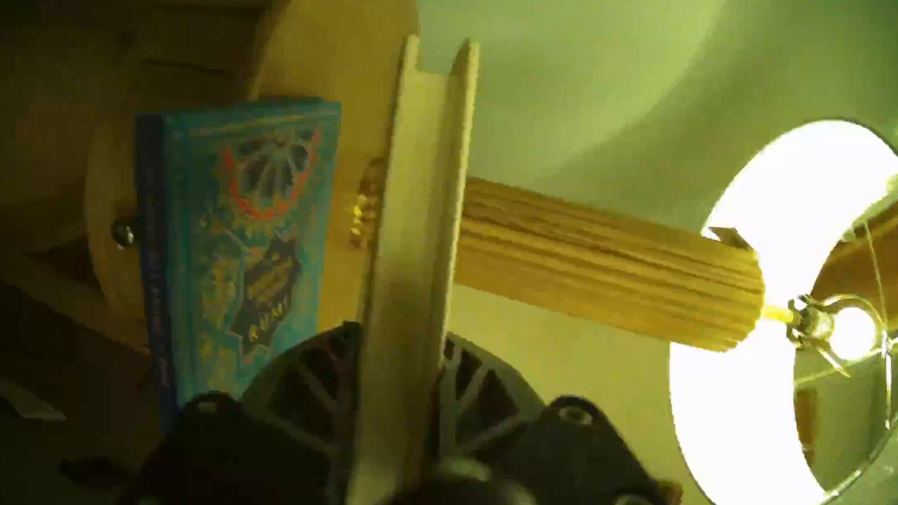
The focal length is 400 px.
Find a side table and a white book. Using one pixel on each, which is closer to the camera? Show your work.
Side table: pixel (344, 8), depth ≈ 27.6 cm
White book: pixel (411, 253), depth ≈ 10.2 cm
Comparison: 10.2 < 27.6
Answer: white book
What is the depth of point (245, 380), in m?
0.23
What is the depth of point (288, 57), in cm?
22.3
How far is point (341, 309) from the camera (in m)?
0.46
